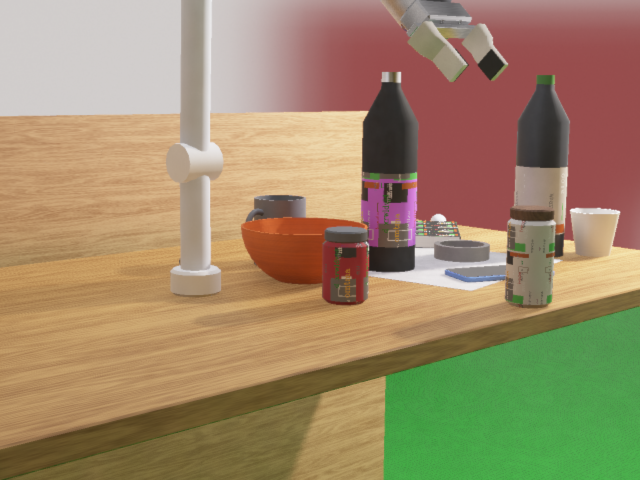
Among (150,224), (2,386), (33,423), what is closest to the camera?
(33,423)

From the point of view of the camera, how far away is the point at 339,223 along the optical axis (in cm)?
157.1

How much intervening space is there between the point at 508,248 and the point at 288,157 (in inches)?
31.75

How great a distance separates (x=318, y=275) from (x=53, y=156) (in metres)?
0.547

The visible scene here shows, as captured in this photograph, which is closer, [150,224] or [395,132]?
[395,132]

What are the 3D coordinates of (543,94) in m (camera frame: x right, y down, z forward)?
(0.380, -0.248, 1.699)

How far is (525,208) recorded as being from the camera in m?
1.321

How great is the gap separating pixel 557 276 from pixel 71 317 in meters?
0.746

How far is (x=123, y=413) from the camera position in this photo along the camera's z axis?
2.906 ft

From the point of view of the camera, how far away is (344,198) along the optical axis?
2.176m

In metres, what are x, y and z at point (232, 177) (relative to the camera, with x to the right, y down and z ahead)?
(-0.172, -0.123, 1.959)

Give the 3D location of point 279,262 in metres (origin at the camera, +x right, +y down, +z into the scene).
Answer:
(-0.058, 0.032, 1.431)

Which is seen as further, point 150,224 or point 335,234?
point 150,224

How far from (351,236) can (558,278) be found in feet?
1.308

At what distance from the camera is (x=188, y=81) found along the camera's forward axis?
1337 mm

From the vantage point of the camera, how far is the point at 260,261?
145.5 cm

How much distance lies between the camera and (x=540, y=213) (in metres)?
1.303

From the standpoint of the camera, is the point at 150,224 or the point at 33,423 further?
the point at 150,224

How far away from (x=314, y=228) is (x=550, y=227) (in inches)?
16.42

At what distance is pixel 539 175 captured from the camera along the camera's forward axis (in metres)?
1.697

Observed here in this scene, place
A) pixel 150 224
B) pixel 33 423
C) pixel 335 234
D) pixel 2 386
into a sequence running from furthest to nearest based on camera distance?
pixel 150 224, pixel 335 234, pixel 2 386, pixel 33 423

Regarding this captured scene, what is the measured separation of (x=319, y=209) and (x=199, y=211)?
0.780 metres

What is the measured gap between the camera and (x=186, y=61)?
52.53 inches
